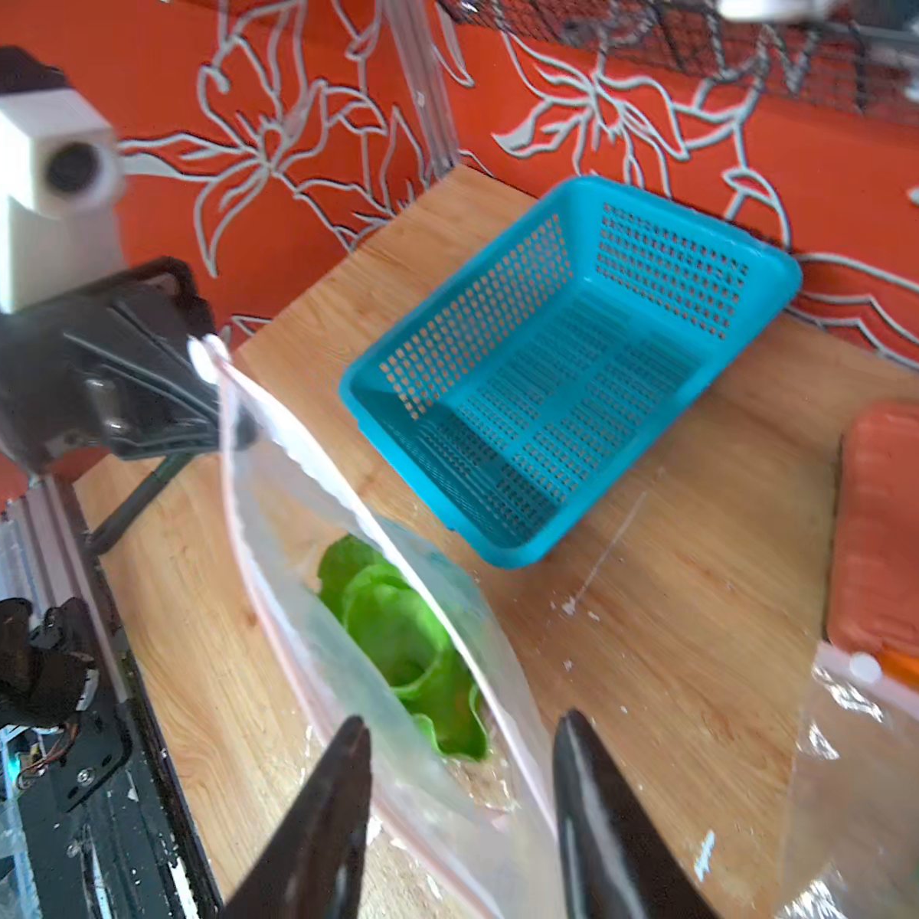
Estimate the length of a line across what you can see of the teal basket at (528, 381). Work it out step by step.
Real size: about 35.6 cm
Edge pixels: (416, 491), (695, 212)
Size in the image = sqrt((695 - 416)^2 + (491 - 212)^2) = 395 px
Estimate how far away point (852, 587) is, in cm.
35.3
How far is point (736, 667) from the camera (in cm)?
39.1
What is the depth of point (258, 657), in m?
0.496
